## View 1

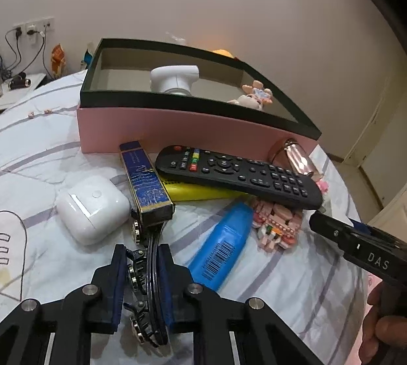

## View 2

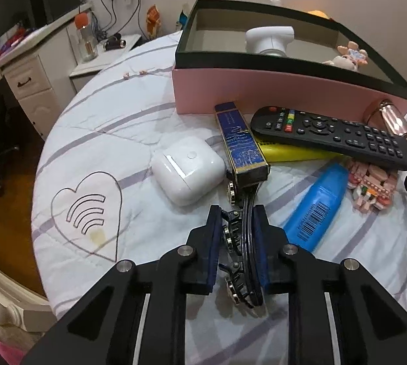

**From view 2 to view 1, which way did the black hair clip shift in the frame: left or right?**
Left.

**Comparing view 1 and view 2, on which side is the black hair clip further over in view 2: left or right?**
Right.

